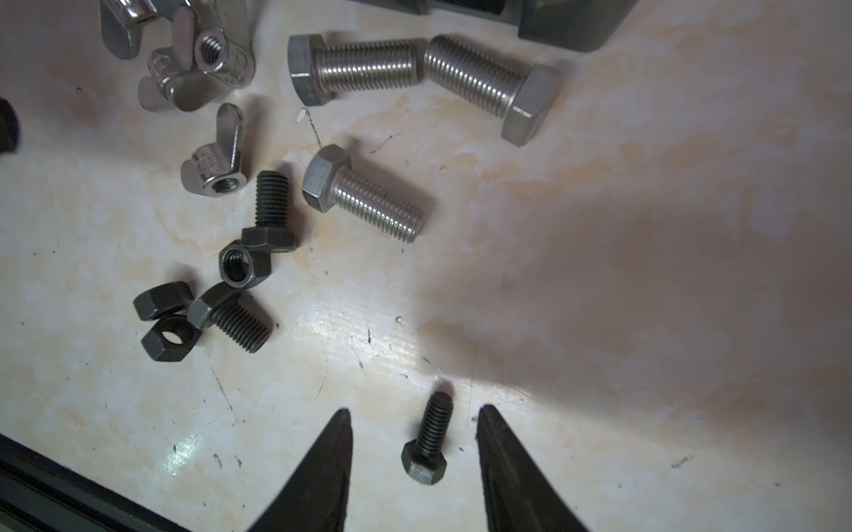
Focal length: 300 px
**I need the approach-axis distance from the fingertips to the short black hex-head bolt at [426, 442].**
2.2 cm

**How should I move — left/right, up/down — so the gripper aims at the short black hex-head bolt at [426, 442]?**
0.3 cm right, 3.9 cm down

